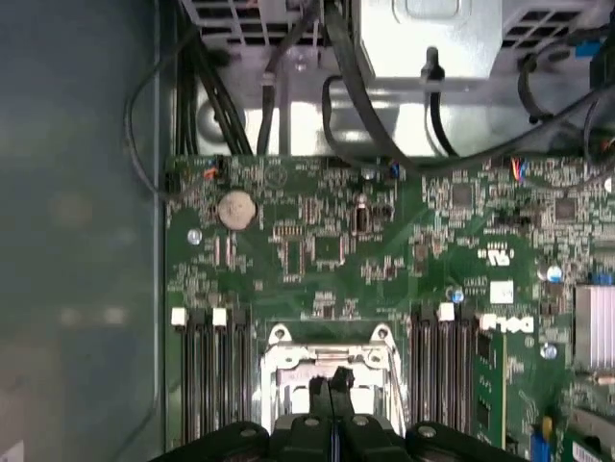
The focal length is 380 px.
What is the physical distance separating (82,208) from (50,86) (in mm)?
41

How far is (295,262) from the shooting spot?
0.692 feet

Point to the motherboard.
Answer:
[327,250]

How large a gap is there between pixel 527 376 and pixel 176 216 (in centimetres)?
21.6

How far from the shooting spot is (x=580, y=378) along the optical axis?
0.21 metres

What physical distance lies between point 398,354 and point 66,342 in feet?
0.52

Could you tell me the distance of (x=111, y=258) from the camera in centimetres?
15.8

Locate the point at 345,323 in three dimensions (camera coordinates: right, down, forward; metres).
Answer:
(0.022, 0.048, 0.211)

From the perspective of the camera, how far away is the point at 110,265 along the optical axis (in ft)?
0.51

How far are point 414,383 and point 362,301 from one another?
0.175ft

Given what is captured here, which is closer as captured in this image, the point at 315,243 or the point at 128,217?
the point at 128,217

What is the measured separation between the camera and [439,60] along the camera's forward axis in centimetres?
12.9

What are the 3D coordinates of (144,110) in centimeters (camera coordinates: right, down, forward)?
(-8.0, -6.2, 18.8)

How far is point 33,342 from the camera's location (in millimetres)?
110

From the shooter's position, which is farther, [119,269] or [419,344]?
[419,344]

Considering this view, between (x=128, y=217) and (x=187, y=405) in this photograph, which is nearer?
(x=128, y=217)

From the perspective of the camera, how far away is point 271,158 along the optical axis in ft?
0.69

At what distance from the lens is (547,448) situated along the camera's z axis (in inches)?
7.92
